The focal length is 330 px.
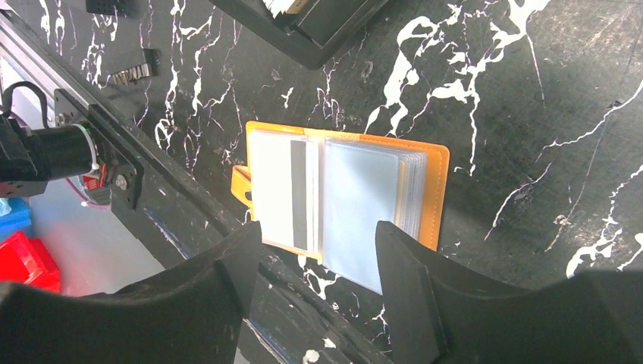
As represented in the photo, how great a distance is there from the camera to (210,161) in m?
0.308

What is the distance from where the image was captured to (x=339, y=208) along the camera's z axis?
219 mm

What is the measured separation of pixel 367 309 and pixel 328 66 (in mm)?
180

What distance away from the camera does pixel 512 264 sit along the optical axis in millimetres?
185

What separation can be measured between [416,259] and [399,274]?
0.012m

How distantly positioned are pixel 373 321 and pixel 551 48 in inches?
8.15

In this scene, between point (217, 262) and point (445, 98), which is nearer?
point (217, 262)

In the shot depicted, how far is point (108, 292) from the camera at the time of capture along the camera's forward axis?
554 mm

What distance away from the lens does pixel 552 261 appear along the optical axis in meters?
0.173

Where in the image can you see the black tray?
[327,46]

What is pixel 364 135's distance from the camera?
0.695 feet

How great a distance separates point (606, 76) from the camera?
5.60 inches

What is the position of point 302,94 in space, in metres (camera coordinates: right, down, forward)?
(-0.014, -0.064, 0.232)

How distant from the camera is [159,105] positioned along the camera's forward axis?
32.9 cm

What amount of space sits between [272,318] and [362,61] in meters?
0.253

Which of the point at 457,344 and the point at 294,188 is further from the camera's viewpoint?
the point at 294,188

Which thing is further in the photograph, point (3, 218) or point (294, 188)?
point (3, 218)

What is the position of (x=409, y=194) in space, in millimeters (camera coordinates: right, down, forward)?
(51, 5, 189)
